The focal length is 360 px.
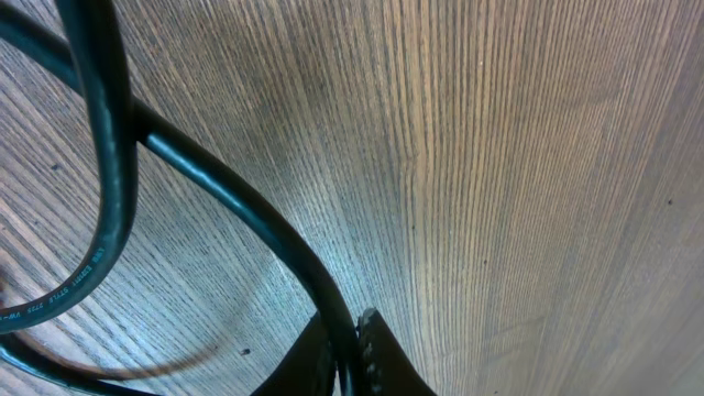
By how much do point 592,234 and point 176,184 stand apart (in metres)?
0.223

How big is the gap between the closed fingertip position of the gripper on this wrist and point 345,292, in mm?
76

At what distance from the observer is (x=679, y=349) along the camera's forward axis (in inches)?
16.51

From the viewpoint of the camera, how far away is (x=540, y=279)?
0.222 metres

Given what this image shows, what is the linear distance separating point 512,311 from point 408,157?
6.21 inches

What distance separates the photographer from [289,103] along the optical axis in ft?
0.365

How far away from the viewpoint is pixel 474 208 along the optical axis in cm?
16.5

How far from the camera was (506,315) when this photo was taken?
23.4 centimetres

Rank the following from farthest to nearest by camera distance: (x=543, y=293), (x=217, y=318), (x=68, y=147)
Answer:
(x=543, y=293)
(x=217, y=318)
(x=68, y=147)

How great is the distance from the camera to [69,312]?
0.426 ft

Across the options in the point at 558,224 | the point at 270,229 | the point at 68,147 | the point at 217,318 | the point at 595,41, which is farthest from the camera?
the point at 558,224

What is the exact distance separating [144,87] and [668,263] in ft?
1.155

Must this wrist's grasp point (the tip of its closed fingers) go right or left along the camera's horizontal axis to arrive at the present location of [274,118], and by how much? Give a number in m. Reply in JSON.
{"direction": "left", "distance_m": 0.024}

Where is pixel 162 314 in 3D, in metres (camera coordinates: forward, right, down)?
(0.144, -0.078, 0.047)

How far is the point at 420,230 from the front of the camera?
16.2cm

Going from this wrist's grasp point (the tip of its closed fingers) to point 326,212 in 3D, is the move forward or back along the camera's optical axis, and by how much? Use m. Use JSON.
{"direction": "forward", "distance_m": 0.044}

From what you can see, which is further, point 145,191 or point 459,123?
point 459,123

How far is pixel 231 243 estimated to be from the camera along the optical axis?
0.442 feet

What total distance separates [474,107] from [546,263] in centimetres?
13.0

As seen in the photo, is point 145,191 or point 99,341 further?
point 99,341

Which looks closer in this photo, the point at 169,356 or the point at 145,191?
the point at 145,191

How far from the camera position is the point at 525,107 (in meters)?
0.140

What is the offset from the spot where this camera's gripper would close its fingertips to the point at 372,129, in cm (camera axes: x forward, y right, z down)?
(3.0, 0.8, -5.8)

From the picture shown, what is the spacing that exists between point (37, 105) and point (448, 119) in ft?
0.406

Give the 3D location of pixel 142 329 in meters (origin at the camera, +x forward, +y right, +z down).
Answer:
(0.145, -0.087, 0.054)

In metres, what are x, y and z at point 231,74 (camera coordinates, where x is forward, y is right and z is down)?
(0.101, -0.035, -0.035)

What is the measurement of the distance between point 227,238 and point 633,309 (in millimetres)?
340
